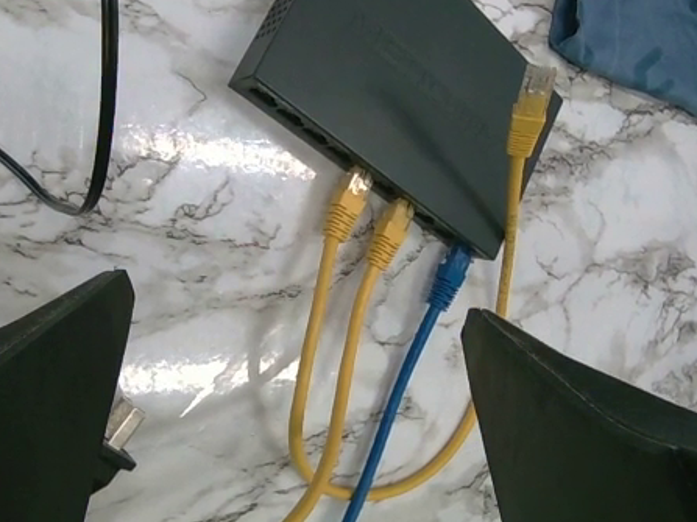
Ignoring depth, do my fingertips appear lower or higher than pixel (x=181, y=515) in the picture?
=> Higher
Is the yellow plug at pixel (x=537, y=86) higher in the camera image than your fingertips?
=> Yes
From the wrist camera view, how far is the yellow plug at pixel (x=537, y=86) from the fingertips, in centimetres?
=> Approximately 15.3cm
